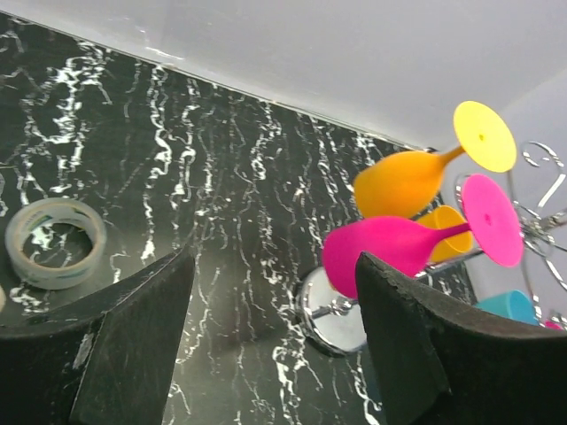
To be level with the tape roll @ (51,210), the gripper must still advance 177 millimeters.
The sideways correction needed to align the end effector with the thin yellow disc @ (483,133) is 197 millimeters right.
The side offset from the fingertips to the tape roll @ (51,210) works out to 261 millimeters left.
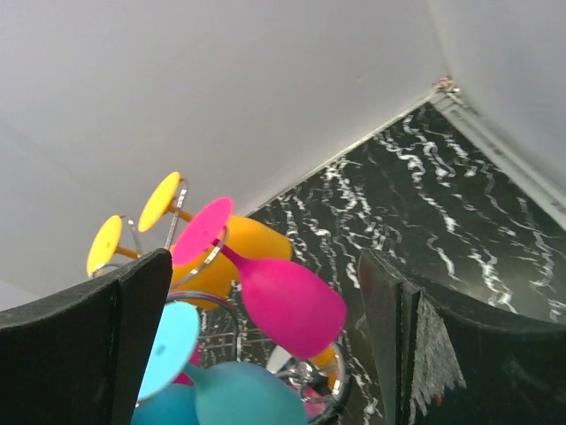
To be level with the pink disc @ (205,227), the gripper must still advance 104 millimeters.
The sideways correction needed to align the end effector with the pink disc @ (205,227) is 58 millimeters left.
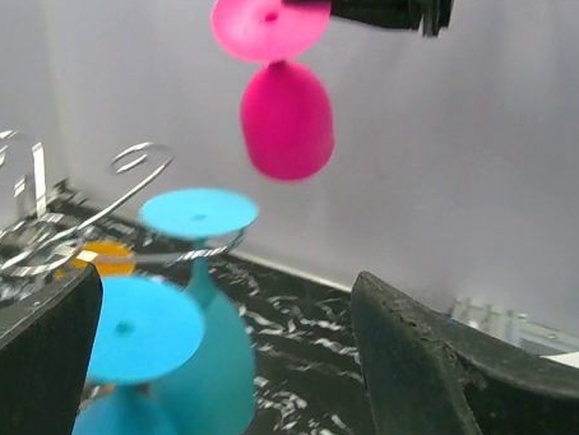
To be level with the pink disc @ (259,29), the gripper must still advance 213 millimeters.
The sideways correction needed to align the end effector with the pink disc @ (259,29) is 19 millimeters right.
